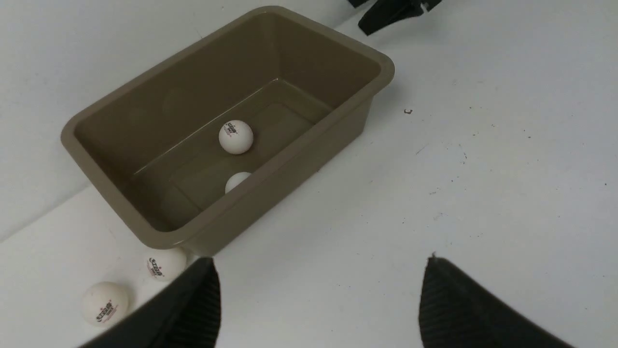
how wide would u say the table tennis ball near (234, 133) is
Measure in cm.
Around 4.0 centimeters, I'd say.

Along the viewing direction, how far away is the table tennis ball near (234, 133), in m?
Somewhere near 0.513 meters.

